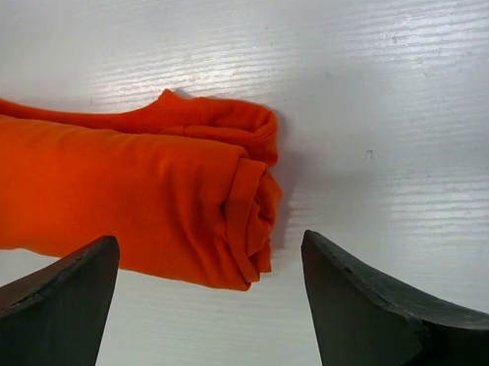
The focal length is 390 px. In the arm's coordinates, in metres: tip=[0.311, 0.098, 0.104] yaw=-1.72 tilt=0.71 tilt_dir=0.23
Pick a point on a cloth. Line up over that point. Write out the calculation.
Cloth: pixel (169, 177)
Going straight down, the gripper lands at: (239, 212)
Error right in the image ≈ -0.034 m
Error up in the image ≈ 0.017 m
Image right, in the arm's axes = (cos(yaw), sin(yaw)) = (cos(-1.72), sin(-1.72)) = (-0.149, -0.989)
Image up, in the arm's axes = (-sin(yaw), cos(yaw)) = (0.989, -0.149)
Move = error right * image right + error up * image up = -0.034 * (-0.149, -0.989) + 0.017 * (0.989, -0.149) = (0.022, 0.031) m
New position = tip + move = (0.311, 0.098) + (0.022, 0.031) = (0.333, 0.129) m
Length of the move = sqrt(0.022^2 + 0.031^2) = 0.038 m
Lined up before moving (within 0.02 m)? 0.038 >= 0.02, so no
